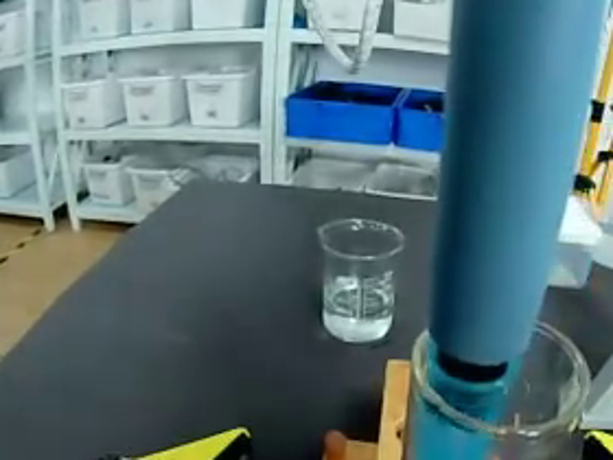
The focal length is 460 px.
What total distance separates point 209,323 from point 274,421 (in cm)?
12.7

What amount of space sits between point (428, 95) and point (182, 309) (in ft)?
6.339

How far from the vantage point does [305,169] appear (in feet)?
6.845

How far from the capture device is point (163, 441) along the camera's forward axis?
0.276 meters

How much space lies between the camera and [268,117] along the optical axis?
1826 millimetres

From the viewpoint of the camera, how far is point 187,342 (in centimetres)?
36.9

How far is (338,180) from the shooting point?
2093mm

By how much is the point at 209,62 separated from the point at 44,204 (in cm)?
117.2

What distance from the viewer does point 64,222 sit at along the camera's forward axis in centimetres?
243.2

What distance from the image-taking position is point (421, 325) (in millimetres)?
386

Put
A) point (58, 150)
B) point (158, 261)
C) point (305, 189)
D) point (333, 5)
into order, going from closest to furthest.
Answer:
point (158, 261) → point (305, 189) → point (333, 5) → point (58, 150)

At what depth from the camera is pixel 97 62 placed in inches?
93.82

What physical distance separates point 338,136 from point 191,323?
4.701ft

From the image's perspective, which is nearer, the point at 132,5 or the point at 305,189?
the point at 305,189

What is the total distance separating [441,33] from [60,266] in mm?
1906

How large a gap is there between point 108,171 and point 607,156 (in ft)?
7.532

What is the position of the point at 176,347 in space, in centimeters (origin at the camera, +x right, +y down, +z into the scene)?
(-11.1, 9.2, 36.3)

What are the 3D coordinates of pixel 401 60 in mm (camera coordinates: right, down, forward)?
(421, -824, 2092)

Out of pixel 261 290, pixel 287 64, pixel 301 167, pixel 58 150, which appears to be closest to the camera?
pixel 261 290

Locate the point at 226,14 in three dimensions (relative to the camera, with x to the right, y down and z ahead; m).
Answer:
(-0.366, -0.871, 1.733)

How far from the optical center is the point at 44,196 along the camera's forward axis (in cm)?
227.9

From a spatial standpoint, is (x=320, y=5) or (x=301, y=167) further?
(x=301, y=167)

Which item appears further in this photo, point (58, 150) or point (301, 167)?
point (58, 150)
